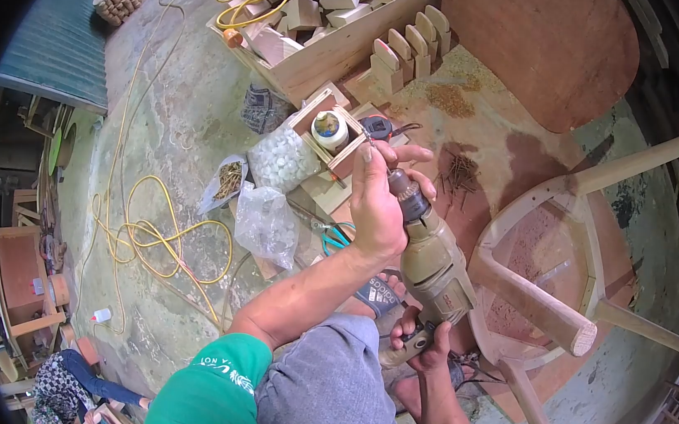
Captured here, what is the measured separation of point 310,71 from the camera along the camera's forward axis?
50.1 cm

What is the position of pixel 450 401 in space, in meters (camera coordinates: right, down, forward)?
(0.186, 0.322, 0.314)

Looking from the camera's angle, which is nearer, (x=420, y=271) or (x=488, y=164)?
(x=420, y=271)

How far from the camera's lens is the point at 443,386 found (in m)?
0.321

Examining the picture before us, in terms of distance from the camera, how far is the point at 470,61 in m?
0.566

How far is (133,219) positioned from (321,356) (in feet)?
3.085

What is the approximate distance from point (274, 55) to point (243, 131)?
27.4cm

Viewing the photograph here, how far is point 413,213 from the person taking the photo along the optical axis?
271 millimetres

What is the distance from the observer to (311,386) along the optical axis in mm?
154

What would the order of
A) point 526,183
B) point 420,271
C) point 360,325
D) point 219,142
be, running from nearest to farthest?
point 420,271
point 360,325
point 526,183
point 219,142

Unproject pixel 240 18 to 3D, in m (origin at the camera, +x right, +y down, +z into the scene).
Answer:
(-0.245, -0.471, 0.448)

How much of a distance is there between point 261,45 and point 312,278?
0.498 m

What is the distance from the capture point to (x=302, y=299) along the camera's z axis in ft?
0.974

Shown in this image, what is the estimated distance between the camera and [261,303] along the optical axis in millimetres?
309

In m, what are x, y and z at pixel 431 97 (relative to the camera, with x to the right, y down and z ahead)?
(0.231, -0.297, 0.578)

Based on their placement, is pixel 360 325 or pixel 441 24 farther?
pixel 441 24

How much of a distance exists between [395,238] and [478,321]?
0.437 meters

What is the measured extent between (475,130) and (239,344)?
663 millimetres

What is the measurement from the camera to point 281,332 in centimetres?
30.7

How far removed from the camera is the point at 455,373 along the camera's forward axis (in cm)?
50.6

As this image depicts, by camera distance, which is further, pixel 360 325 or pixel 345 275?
pixel 360 325

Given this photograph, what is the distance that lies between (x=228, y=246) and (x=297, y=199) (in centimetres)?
24.6

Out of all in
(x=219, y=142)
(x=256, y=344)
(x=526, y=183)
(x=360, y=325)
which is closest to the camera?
(x=256, y=344)
